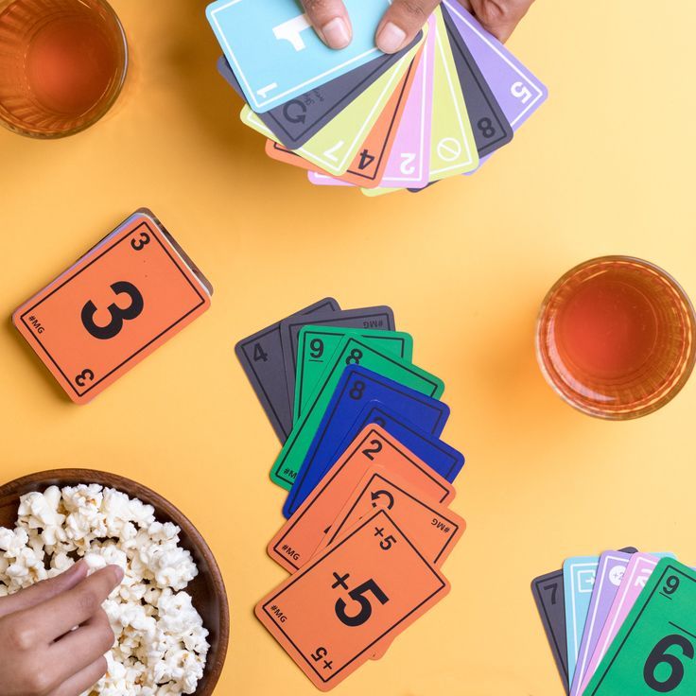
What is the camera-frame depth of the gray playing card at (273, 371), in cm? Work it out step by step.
Edge pixels: (236, 357), (338, 305)
Actual size across the view ≈ 6.2 cm
Size in the image = √((338 - 236)² + (357 - 305)²) = 114 px
Focal length ≈ 1560 px
Distance from the camera = focal length × actual size / size in the image = 1560 × 6.2 / 114 = 84.8 cm
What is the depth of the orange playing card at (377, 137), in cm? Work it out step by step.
Edge pixels: (264, 147), (423, 49)
Actual size across the view ≈ 9.6 cm
Size in the image = √((423 - 264)² + (147 - 49)²) = 187 px
Distance from the camera = focal length × actual size / size in the image = 1560 × 9.6 / 187 = 80.1 cm
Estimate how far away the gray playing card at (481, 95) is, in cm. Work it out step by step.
Edge pixels: (446, 13), (484, 157)
Actual size across the view ≈ 7.8 cm
Size in the image = √((484 - 446)² + (157 - 13)²) = 149 px
Distance from the camera = focal length × actual size / size in the image = 1560 × 7.8 / 149 = 81.7 cm
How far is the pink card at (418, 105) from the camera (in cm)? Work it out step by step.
Edge pixels: (433, 20), (385, 188)
Actual size across the view ≈ 9.0 cm
Size in the image = √((433 - 385)² + (188 - 20)²) = 175 px
Distance from the camera = focal length × actual size / size in the image = 1560 × 9.0 / 175 = 80.2 cm
